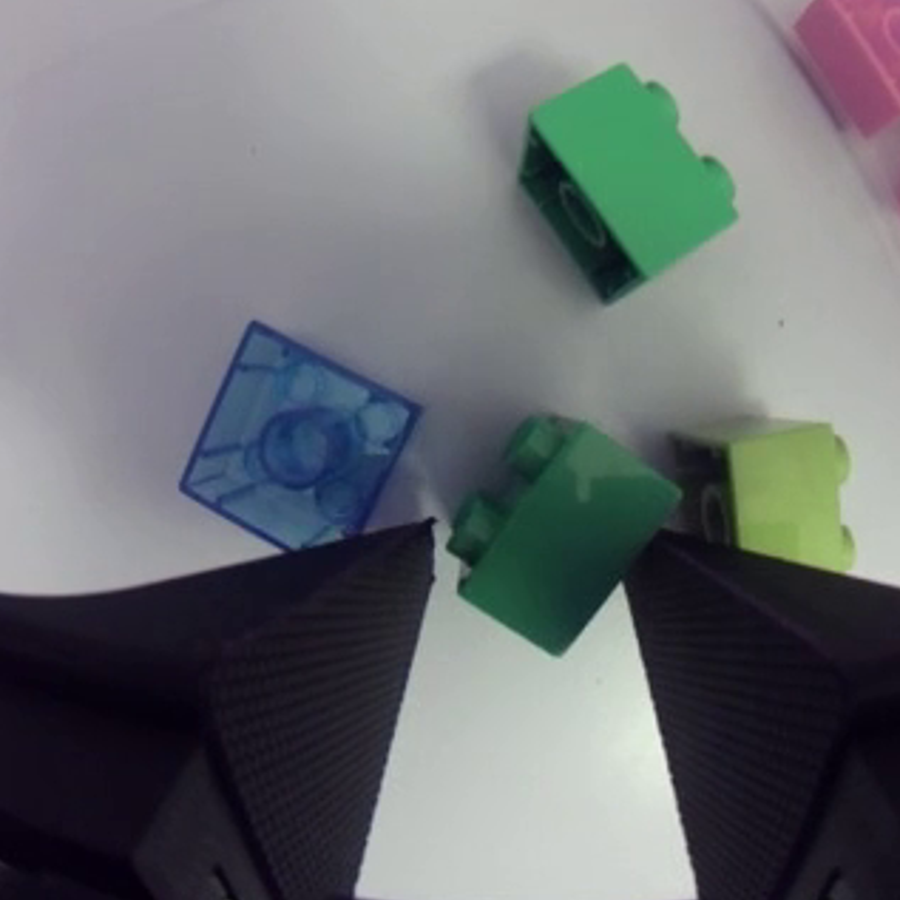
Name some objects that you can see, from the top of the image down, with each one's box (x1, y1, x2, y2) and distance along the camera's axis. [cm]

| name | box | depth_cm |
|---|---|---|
| lime green toy block | [520, 65, 735, 304] | 9.4 |
| blue transparent toy block | [179, 324, 420, 551] | 10.0 |
| lime green toy block | [449, 415, 681, 656] | 10.8 |
| lime green toy block | [673, 420, 855, 571] | 9.4 |

